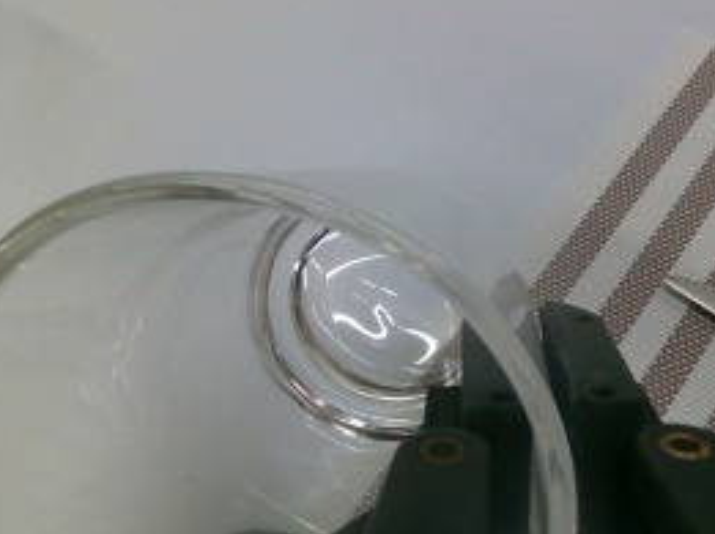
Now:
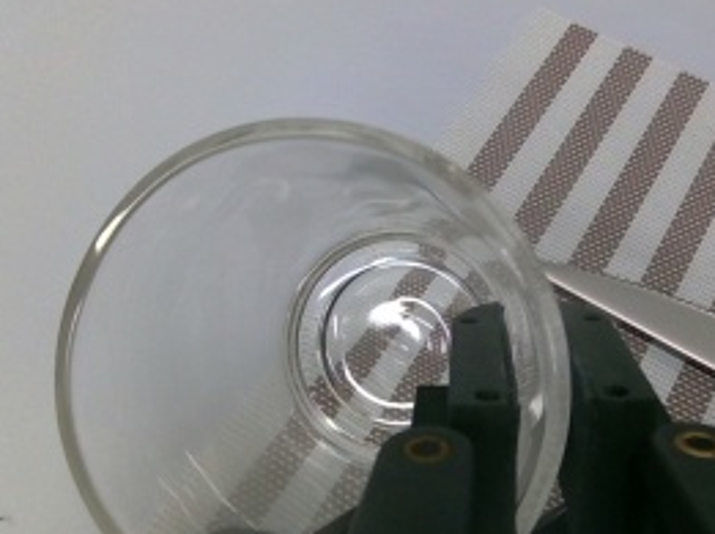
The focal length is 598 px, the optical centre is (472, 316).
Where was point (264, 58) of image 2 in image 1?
[418, 70]
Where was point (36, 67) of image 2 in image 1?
[217, 72]
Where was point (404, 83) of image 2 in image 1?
[549, 98]
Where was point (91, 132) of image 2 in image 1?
[263, 134]
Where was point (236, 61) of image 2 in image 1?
[393, 72]
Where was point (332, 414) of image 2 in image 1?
hidden
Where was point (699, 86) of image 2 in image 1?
out of view
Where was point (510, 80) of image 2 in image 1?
[654, 99]
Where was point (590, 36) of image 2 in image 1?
out of view
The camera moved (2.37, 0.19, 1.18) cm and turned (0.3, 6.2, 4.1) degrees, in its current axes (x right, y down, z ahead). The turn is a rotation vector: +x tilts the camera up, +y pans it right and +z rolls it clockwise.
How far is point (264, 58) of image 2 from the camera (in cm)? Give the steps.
Match in image 1: (418, 70)
Lens distortion: small
Without the rotation = (418, 70) rotated by (-0.3, -6.2, -4.1) degrees = (334, 76)
Shift in x = 334 - 264 = 70 px
Pixels from centre = 334 - 472 = -138 px
Depth = (focal length · move right - pixels from centre · move ahead) / shift = (598 · 2.37 - (-138) · 1.18) / 70 = (1417.26 - (-162.84)) / 70 = 1580.1 / 70 = 22.6 cm
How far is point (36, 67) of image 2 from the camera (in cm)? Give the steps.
Match in image 1: (217, 72)
Lens distortion: small
Without the rotation = (217, 72) rotated by (-0.3, -6.2, -4.1) degrees = (119, 84)
Shift in x = 119 - 36 = 83 px
Pixels from centre = 119 - 472 = -353 px
Depth = (focal length · move right - pixels from centre · move ahead) / shift = (598 · 2.37 - (-353) · 1.18) / 83 = (1417.26 - (-416.54)) / 83 = 1833.8 / 83 = 22.1 cm
